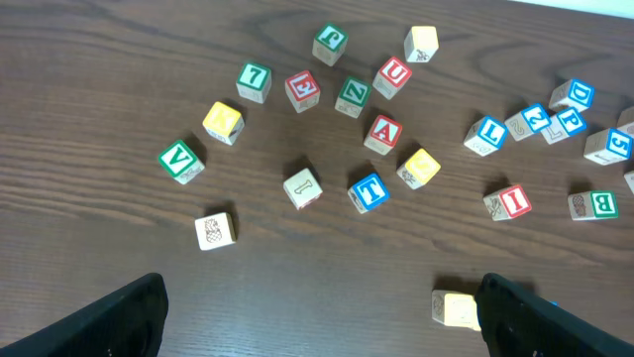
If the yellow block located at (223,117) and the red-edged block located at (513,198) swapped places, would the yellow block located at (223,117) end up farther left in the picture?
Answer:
No
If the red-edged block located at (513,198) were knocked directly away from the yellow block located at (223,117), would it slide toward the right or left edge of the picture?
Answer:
Right
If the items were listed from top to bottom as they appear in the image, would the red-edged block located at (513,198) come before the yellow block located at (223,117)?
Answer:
No
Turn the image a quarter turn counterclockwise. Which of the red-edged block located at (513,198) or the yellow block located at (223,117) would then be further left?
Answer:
The yellow block
